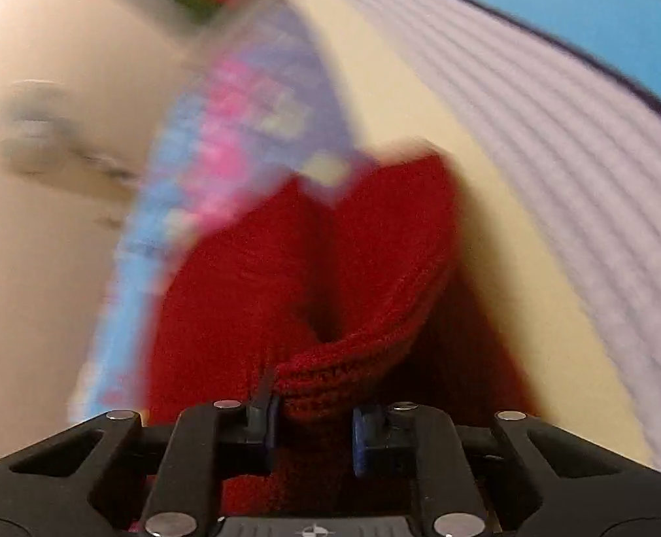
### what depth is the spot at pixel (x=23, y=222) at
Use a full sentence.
Along the camera's viewing axis, the spot at pixel (x=23, y=222) is 1758 millimeters out.

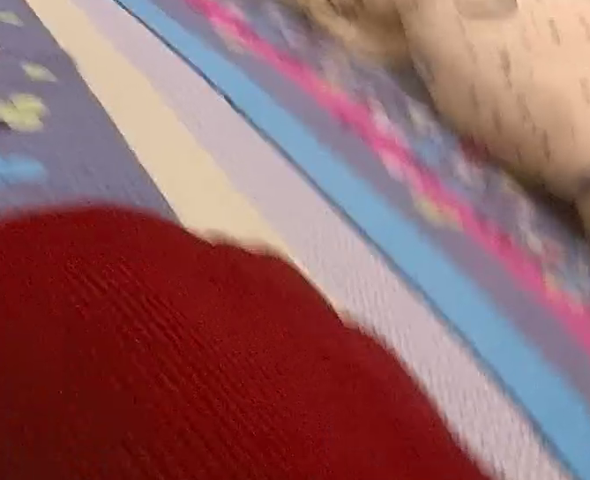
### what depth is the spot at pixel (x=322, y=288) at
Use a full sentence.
Along the camera's viewing axis, the spot at pixel (x=322, y=288) is 534 millimeters out.

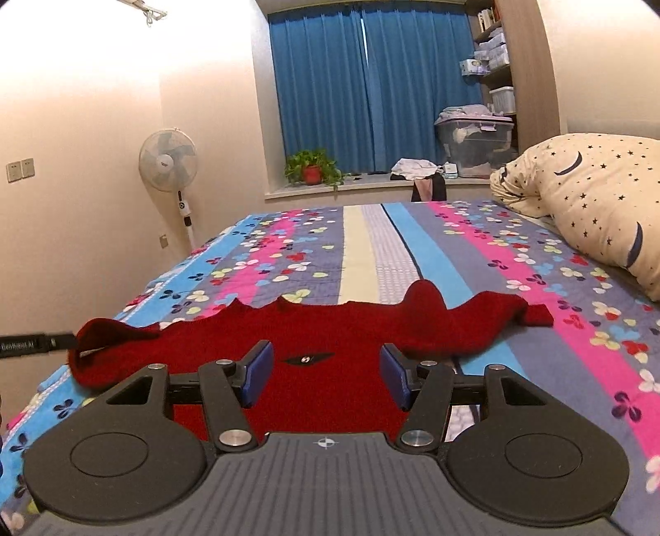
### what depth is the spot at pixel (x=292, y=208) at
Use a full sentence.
Along the camera's viewing axis, the spot at pixel (x=292, y=208) is 2188 millimeters out.

